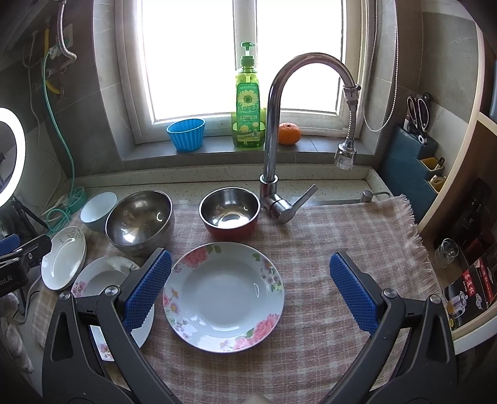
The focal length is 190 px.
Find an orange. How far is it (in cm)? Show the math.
Location: (288, 133)
Edges: (289, 122), (289, 145)
Span in pixels = 145 - 122 = 23 px
Real span ≈ 6.3 cm
Depth = focal length · real span / span in pixels = 190 · 6.3 / 23 = 52.0 cm
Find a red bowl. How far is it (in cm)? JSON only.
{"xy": [230, 213], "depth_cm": 38.2}
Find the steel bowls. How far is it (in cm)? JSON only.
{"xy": [139, 222], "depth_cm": 33.6}
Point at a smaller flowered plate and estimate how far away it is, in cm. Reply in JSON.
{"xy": [224, 296], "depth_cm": 27.1}
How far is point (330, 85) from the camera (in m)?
0.536
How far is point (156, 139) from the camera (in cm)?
57.9
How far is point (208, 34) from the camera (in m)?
0.398
